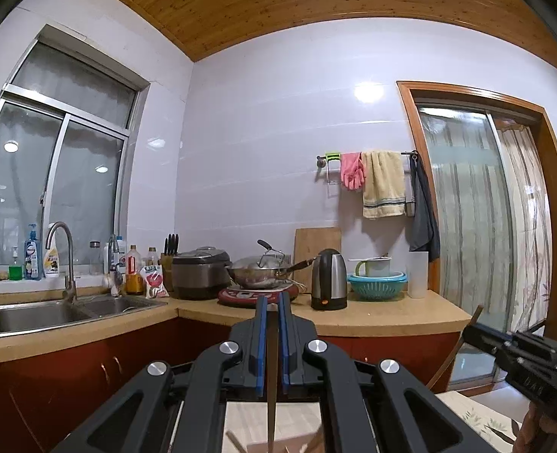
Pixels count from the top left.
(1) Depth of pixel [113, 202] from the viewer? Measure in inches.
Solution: about 51.1 inches
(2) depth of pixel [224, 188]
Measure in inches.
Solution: about 60.0 inches
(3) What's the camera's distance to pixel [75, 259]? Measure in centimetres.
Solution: about 97.8 centimetres
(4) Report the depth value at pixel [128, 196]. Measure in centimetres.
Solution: about 125.9 centimetres
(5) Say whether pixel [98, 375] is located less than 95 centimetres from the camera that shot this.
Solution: yes
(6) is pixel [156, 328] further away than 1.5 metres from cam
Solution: no
